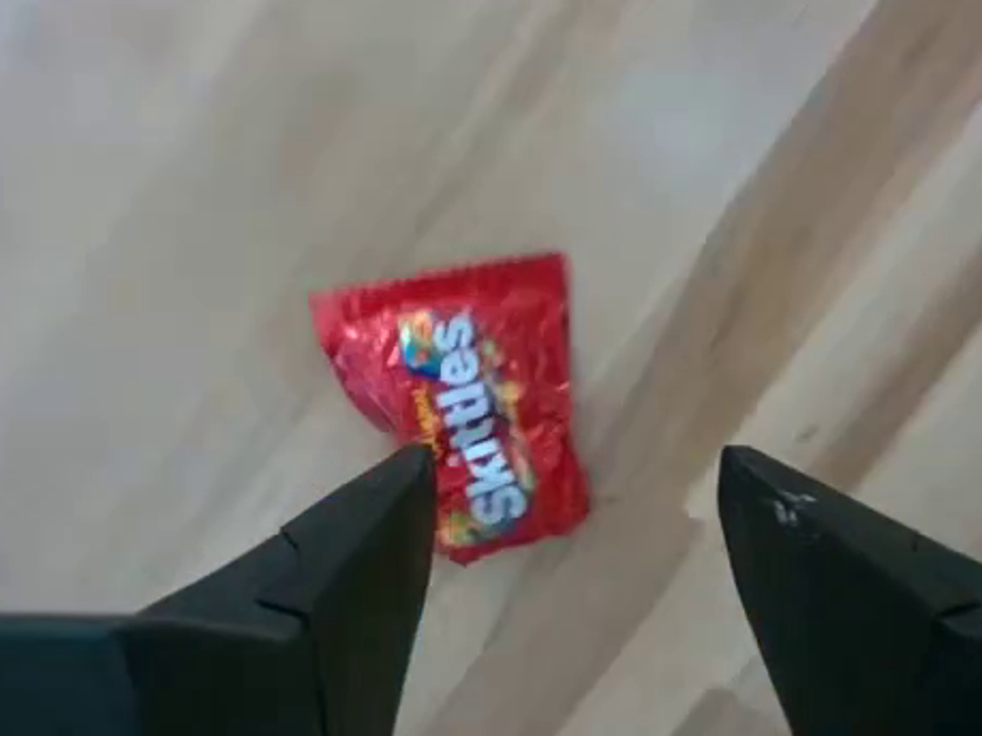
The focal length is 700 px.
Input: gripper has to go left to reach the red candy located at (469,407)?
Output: Yes.
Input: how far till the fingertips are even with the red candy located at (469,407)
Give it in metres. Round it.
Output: 0.07m.
